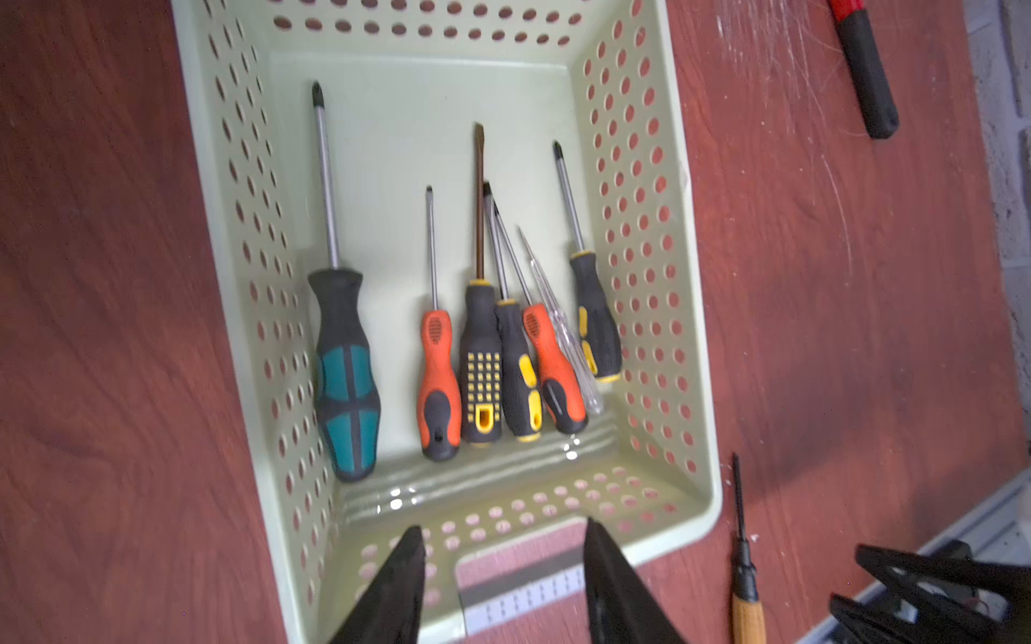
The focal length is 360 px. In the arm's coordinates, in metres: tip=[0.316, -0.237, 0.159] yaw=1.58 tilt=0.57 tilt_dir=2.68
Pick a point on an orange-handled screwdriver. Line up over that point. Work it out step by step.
Orange-handled screwdriver: pixel (438, 408)
Spot straight below the gripper: (446, 431)
Error right in the image ≈ -0.005 m
Error up in the image ≈ 0.012 m
Image right, in the arm's axes = (cos(yaw), sin(yaw)) = (cos(1.58), sin(1.58)) = (-0.009, 1.000)
Image up, in the arm's axes = (-sin(yaw), cos(yaw)) = (-1.000, -0.009)
Move = error right * image right + error up * image up = -0.005 * (-0.009, 1.000) + 0.012 * (-1.000, -0.009) = (-0.012, -0.005) m
Goal = tip + move = (0.316, -0.237) + (-0.012, -0.005) = (0.304, -0.242) m
Length of the move = sqrt((-0.012)^2 + (-0.005)^2) = 0.013 m
Already lined up (within 0.02 m)? 0.013 < 0.02, so yes
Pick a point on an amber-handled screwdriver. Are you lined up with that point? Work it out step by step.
Amber-handled screwdriver: pixel (746, 607)
Spot straight below the gripper: (446, 431)
Error right in the image ≈ 0.244 m
Error up in the image ≈ -0.152 m
Image right, in the arm's axes = (cos(yaw), sin(yaw)) = (cos(1.58), sin(1.58)) = (-0.009, 1.000)
Image up, in the arm's axes = (-sin(yaw), cos(yaw)) = (-1.000, -0.009)
Move = error right * image right + error up * image up = 0.244 * (-0.009, 1.000) + (-0.152) * (-1.000, -0.009) = (0.150, 0.245) m
Goal = tip + move = (0.316, -0.237) + (0.150, 0.245) = (0.466, 0.008) m
Length of the move = sqrt(0.150^2 + 0.245^2) = 0.287 m
Lined up (within 0.02 m)? 0.287 >= 0.02, so no
